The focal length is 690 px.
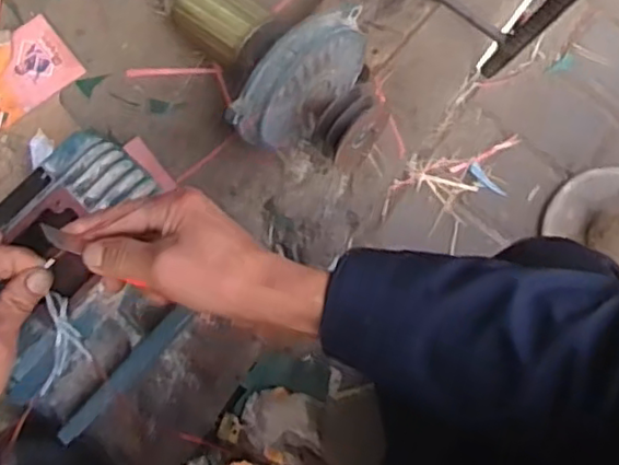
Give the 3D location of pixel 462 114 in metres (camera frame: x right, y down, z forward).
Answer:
(0.215, -0.175, 1.014)

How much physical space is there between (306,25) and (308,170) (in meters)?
0.200

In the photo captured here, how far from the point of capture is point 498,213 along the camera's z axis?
1009mm

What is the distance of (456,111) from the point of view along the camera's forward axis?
1017 mm

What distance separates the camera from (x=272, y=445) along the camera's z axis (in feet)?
3.018

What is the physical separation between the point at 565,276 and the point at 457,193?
1.963ft

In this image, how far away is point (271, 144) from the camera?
2.268ft

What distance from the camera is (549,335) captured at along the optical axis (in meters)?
0.396

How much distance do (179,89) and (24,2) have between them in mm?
216

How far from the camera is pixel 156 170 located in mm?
759

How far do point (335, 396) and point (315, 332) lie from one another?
1.673 feet

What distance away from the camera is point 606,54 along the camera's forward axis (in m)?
1.063

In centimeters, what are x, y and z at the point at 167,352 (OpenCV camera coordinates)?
(-15.4, 12.4, 75.1)

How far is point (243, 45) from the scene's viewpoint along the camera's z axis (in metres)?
0.668

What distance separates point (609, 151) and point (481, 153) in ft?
0.714

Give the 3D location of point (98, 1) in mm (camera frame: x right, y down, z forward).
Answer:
(-251, -274, 765)

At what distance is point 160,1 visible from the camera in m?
0.744
